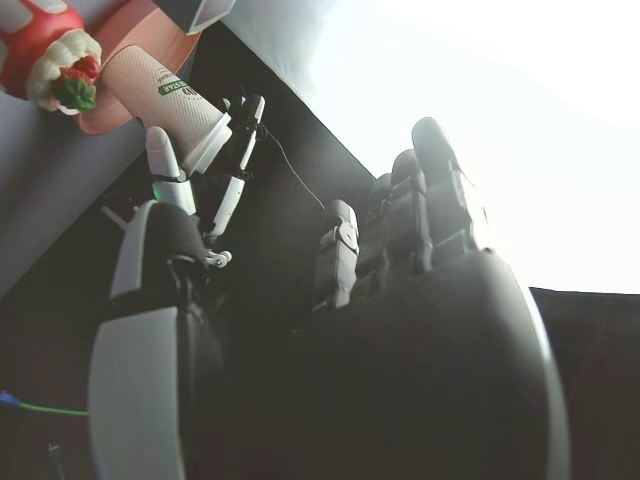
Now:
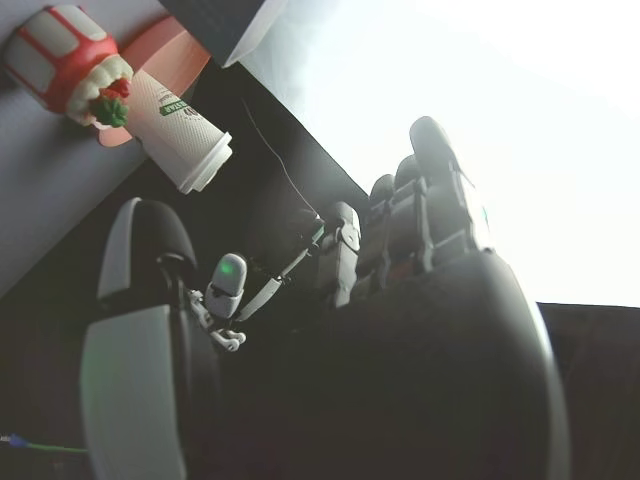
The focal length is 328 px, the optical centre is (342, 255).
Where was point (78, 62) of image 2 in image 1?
[33, 38]
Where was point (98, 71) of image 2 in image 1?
[57, 48]
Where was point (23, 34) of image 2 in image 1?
out of view
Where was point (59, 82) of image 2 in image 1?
[14, 62]
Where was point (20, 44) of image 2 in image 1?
out of view
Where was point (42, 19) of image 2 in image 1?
out of view
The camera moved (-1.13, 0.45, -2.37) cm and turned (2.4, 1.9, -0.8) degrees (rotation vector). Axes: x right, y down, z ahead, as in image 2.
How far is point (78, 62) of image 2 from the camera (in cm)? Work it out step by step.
Match in image 1: (33, 38)
Lens distortion: too large to triangulate
Depth by eye ~ 19.1 cm
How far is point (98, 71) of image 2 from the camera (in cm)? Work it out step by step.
Match in image 1: (57, 48)
Lens distortion: too large to triangulate
Depth by eye ~ 20.0 cm
